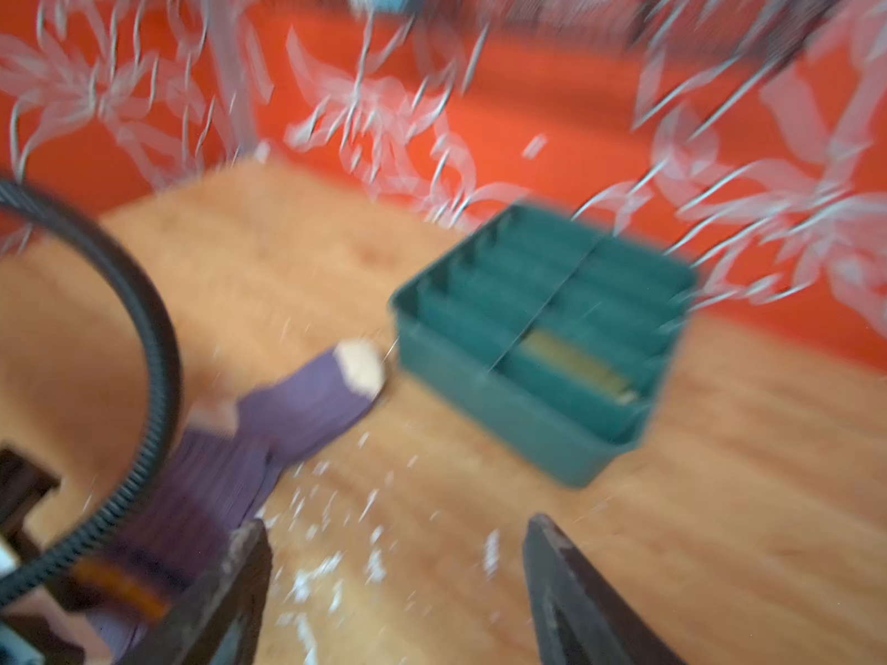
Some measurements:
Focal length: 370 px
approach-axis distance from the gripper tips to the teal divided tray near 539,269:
375 millimeters
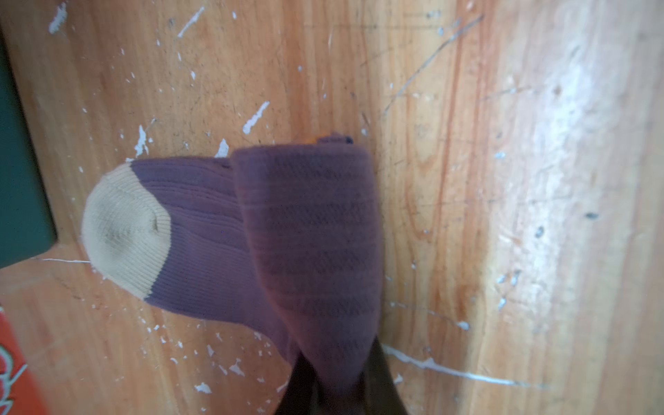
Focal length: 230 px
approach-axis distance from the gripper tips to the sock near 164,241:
47 millimeters
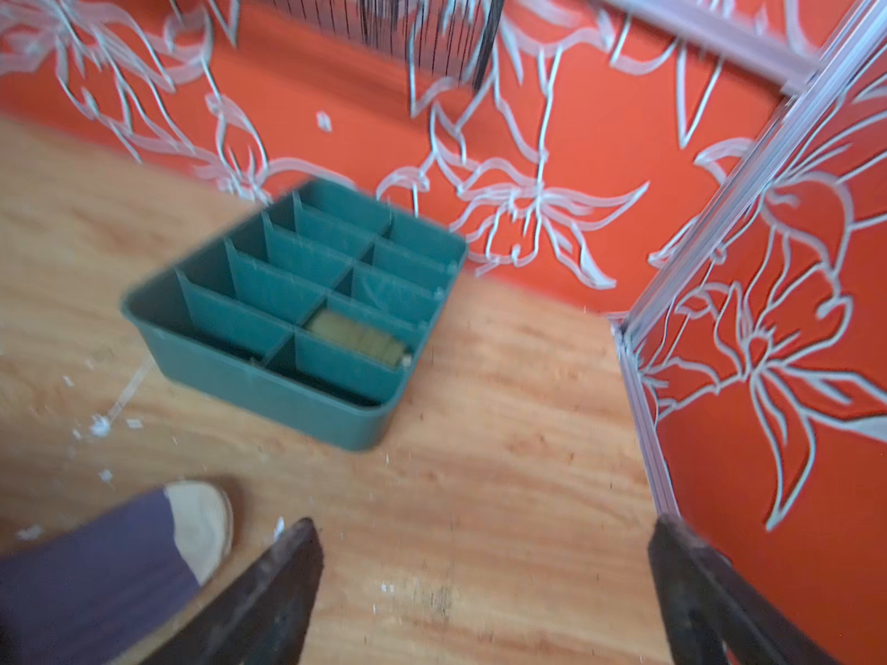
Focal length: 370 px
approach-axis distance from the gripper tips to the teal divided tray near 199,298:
261 millimeters
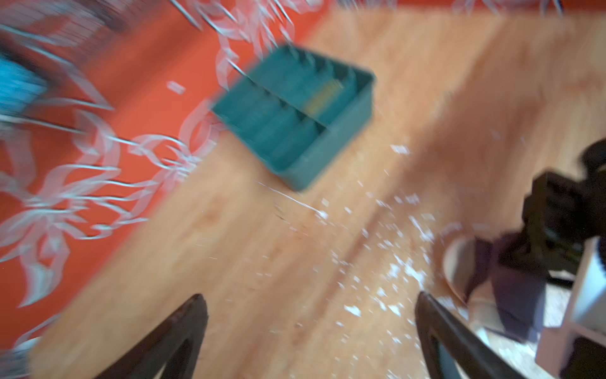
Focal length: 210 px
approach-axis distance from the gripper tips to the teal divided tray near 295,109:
374 millimeters
